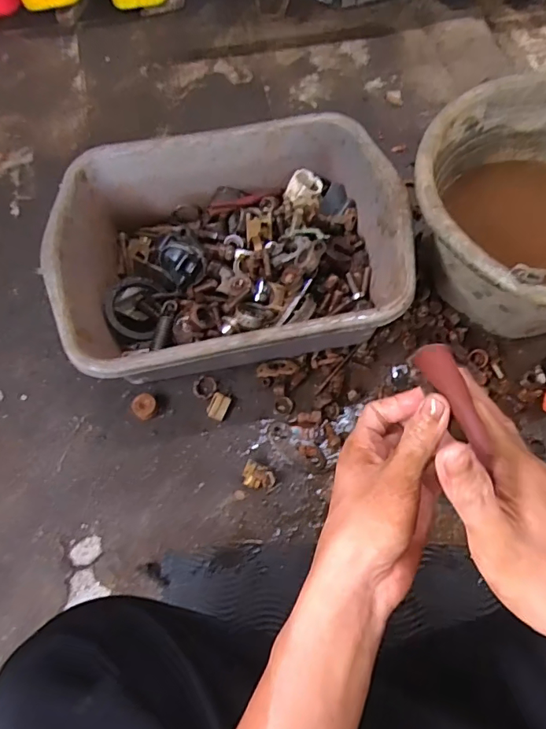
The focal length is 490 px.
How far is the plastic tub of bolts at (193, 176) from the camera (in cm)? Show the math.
Edge pixels: (39, 272), (410, 216)
Actual size ≈ 40.5 cm
Apparent size = √((410 - 39)² + (272 - 216)²) = 375 px
Distance from the camera = focal length · actual size / apparent size = 490 · 40.5 / 375 = 52.9 cm
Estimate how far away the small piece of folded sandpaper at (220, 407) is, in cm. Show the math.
Edge pixels: (224, 394), (213, 420)
Actual size ≈ 3.1 cm
Apparent size = √((224 - 213)² + (420 - 394)²) = 28 px
Distance from the camera = focal length · actual size / apparent size = 490 · 3.1 / 28 = 54.2 cm
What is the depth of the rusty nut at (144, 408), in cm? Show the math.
Edge pixels: (144, 393), (144, 421)
Actual size ≈ 3.0 cm
Apparent size = 421 - 393 = 28 px
Distance from the camera = focal length · actual size / apparent size = 490 · 3.0 / 28 = 52.5 cm
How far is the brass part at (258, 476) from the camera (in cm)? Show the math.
Edge pixels: (241, 476), (276, 476)
Actual size ≈ 3.5 cm
Apparent size = 276 - 241 = 35 px
Distance from the camera = focal length · actual size / apparent size = 490 · 3.5 / 35 = 49.0 cm
